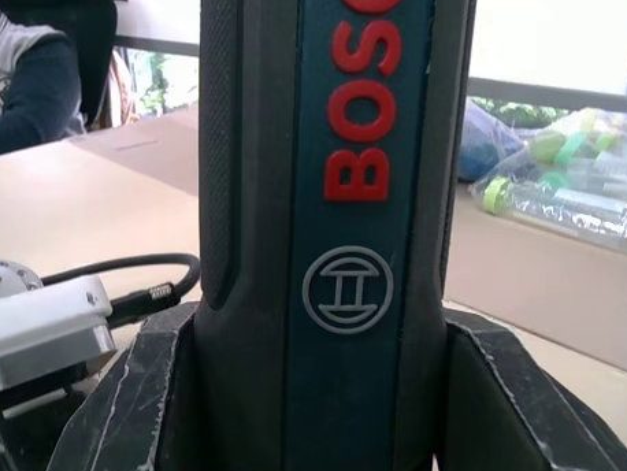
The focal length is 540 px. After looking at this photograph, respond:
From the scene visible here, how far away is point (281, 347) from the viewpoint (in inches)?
2.67

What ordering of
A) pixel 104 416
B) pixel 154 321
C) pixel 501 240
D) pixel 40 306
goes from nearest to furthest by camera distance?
pixel 104 416
pixel 154 321
pixel 40 306
pixel 501 240

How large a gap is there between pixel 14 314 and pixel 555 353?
285 mm

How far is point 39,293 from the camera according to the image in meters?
0.16

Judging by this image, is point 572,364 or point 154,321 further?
point 572,364

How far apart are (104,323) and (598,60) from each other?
0.82m

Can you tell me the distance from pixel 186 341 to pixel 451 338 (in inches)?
1.52

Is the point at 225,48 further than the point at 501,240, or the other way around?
the point at 501,240

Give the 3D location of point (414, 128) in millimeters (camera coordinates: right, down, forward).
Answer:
(12, -13, 66)

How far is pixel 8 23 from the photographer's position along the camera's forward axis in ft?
3.96

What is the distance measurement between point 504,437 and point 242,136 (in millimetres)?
47

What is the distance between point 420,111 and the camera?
0.07 metres

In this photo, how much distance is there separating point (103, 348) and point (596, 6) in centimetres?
84.1

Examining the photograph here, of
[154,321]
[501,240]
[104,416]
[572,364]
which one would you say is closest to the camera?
[104,416]

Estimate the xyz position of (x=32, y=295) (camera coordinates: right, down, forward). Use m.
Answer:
(-0.086, 0.018, 0.158)

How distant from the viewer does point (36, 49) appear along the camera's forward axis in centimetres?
115.2

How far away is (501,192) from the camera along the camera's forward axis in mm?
489

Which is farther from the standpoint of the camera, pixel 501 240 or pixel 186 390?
pixel 501 240

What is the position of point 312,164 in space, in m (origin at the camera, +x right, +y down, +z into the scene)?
(0.000, -0.008, 0.064)

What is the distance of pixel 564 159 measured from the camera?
20.48 inches

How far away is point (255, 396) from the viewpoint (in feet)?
0.23

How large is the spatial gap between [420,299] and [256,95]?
0.03 metres

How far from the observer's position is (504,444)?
0.210ft
